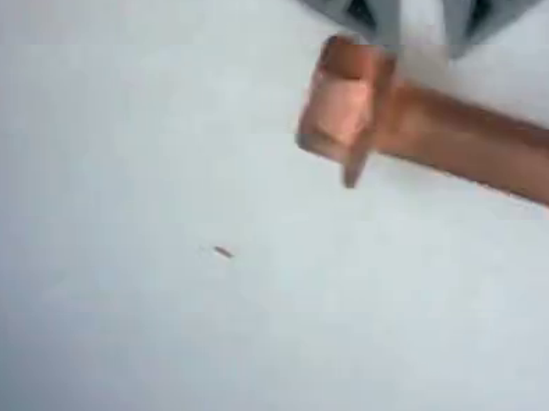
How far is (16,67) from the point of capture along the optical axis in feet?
0.654

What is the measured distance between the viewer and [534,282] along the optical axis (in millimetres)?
224

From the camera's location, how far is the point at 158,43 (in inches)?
8.26

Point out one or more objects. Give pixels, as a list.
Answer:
- loose bolt (477, 142)

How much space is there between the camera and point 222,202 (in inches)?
8.14

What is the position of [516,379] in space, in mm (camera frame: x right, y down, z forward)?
(77, 56, 217)

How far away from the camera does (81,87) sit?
20.2 centimetres

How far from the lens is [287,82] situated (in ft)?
0.723

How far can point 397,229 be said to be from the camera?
21.9 centimetres

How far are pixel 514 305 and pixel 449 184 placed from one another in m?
0.045

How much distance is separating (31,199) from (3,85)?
39 mm

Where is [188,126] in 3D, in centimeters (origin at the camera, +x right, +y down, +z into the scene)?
(-2.8, -2.6, 20.8)

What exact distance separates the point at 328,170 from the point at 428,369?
0.071m

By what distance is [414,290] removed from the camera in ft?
0.707

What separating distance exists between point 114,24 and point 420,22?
10.6 centimetres
